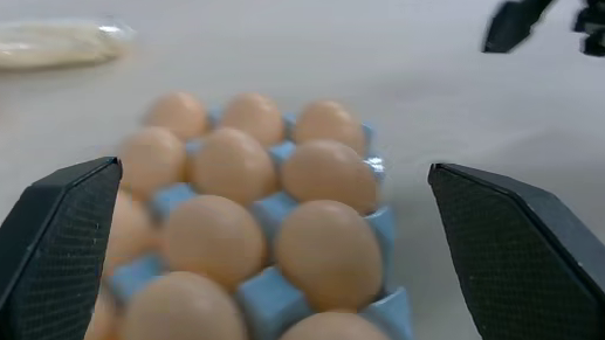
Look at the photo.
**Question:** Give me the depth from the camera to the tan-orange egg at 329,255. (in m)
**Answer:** 0.174

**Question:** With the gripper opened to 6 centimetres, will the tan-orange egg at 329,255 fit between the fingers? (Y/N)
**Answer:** Y.

